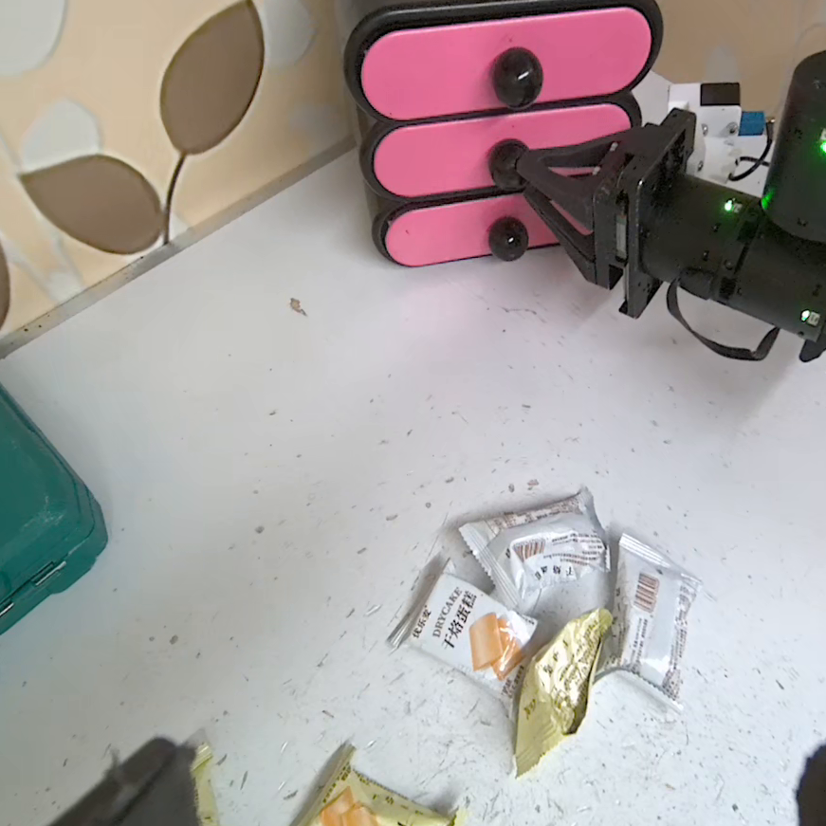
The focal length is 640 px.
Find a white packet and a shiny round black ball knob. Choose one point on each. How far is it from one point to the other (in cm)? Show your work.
White packet: at (654, 590), depth ≈ 36.2 cm
Shiny round black ball knob: at (516, 68), depth ≈ 38.1 cm
Offset across the image ≈ 29.9 cm
Depth offset = 38.1 - 36.2 = 1.9 cm
Total distance = sqrt(offset across the image^2 + depth offset^2) = sqrt(29.9^2 + 1.9^2) = 30.0 cm
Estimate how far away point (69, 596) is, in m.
0.363
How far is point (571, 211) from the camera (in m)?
0.382
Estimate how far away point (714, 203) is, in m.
0.343
